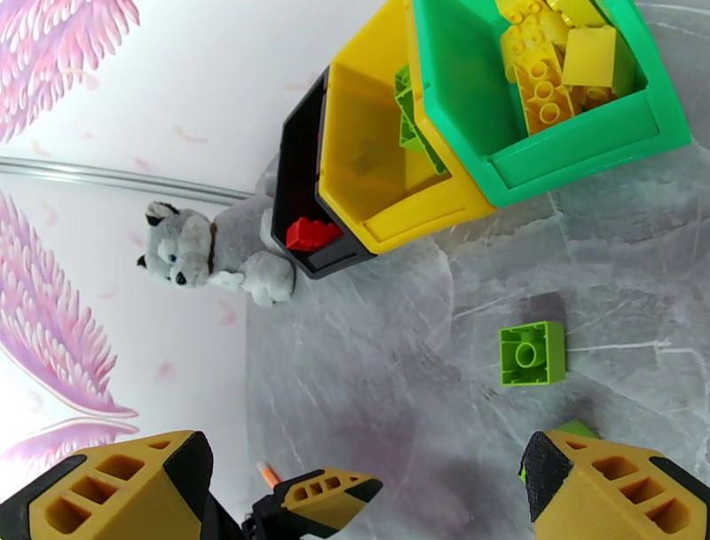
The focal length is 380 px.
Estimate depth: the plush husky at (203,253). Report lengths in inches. Estimated at 18.0 in.
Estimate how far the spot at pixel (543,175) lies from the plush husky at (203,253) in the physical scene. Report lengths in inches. About 16.5 in.
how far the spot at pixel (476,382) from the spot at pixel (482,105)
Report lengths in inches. It comes to 6.8 in.
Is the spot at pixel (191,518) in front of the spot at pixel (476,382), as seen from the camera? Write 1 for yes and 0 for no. 1
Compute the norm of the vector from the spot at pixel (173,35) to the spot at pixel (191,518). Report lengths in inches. They're about 21.2 in apart.
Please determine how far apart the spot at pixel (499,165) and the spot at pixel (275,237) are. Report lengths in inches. roughly 10.2 in
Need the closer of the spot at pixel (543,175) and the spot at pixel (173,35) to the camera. That's the spot at pixel (543,175).
